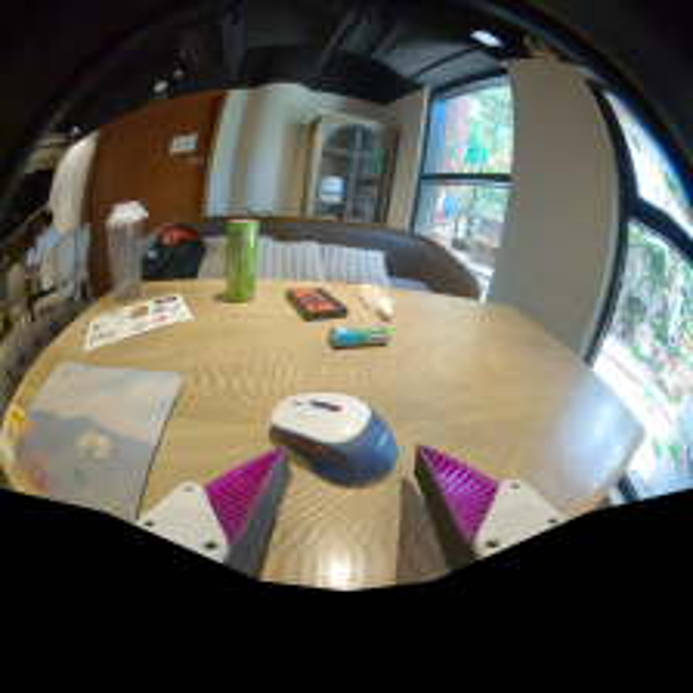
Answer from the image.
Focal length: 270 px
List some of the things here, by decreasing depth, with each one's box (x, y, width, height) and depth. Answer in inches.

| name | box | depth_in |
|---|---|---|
| small white object | [319, 176, 24, 28] | 88.4 |
| wooden display cabinet | [303, 111, 93, 112] | 85.5 |
| brown sofa | [139, 217, 341, 83] | 59.1 |
| striped cushion | [322, 244, 68, 44] | 50.3 |
| striped cushion | [198, 235, 74, 43] | 49.9 |
| striped cushion | [257, 241, 68, 41] | 48.2 |
| black backpack | [142, 226, 62, 56] | 41.4 |
| small white object | [359, 285, 34, 37] | 21.2 |
| black and red box | [285, 288, 61, 34] | 18.3 |
| green can | [226, 220, 34, 83] | 16.4 |
| blue and green battery | [328, 325, 62, 25] | 14.4 |
| white and blue computer mouse | [272, 393, 127, 93] | 7.6 |
| small white object | [136, 483, 93, 80] | 2.8 |
| small white object | [473, 480, 93, 77] | 2.7 |

